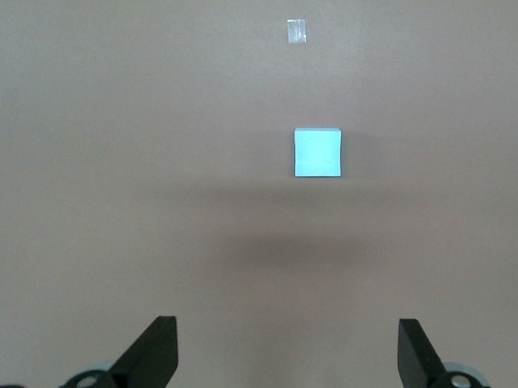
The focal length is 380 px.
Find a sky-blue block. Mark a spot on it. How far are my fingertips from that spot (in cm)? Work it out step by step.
Where the fingertips would meet: pixel (289, 325), depth ≈ 16.4 cm
Sky-blue block: pixel (317, 145), depth ≈ 50.0 cm
Forward = object depth - fingertip depth = 50.0 - 16.4 = 33.6 cm
Right of the fingertips ≈ 1.6 cm
Down from the fingertips ≈ -11.3 cm
Distance = √(forward² + right² + down²) = √(33.6² + 1.6² + (-11.3)²) = 35.5 cm
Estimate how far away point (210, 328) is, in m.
0.60
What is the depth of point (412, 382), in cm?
12.8
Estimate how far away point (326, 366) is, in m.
0.62
